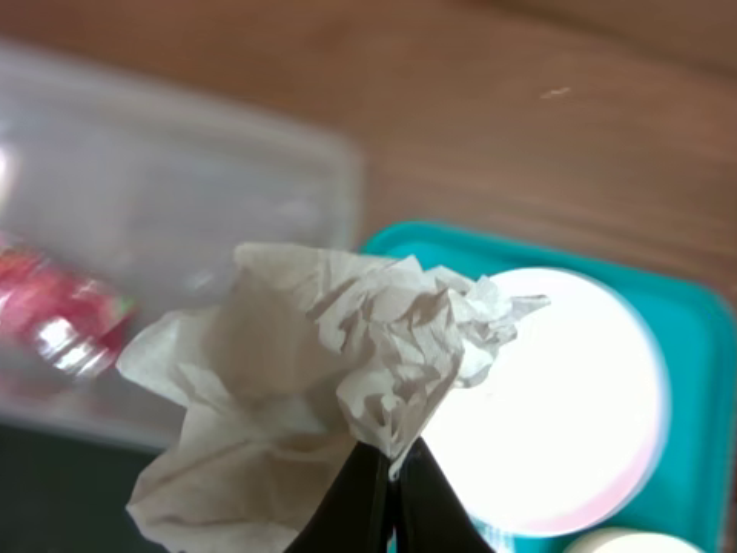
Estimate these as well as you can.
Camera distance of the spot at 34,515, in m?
0.35

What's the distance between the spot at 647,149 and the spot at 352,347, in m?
0.40

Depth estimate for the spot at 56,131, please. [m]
0.38

